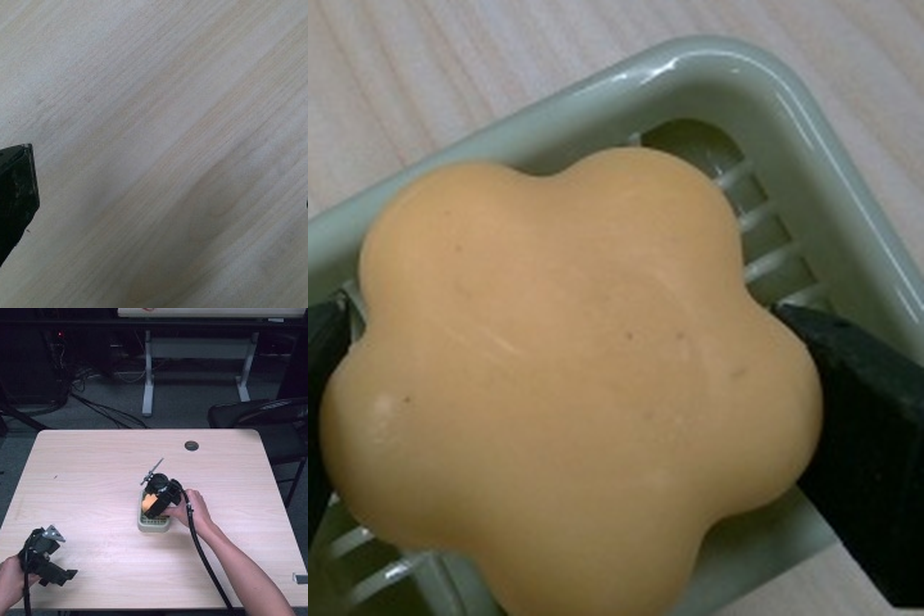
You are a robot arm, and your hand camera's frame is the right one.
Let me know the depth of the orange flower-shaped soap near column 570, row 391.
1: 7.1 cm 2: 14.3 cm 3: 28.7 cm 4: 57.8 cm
1
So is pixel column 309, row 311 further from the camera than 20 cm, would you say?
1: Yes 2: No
2
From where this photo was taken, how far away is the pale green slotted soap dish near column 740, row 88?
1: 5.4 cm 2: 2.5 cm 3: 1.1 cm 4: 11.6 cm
4
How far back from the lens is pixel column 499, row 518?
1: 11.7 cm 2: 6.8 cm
2
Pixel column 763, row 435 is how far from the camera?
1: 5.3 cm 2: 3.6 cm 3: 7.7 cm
3
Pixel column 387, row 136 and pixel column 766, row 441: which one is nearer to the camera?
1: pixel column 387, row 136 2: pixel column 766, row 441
2
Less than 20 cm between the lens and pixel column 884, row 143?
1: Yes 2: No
1
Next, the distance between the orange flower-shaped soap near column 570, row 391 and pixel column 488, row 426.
1.0 cm.
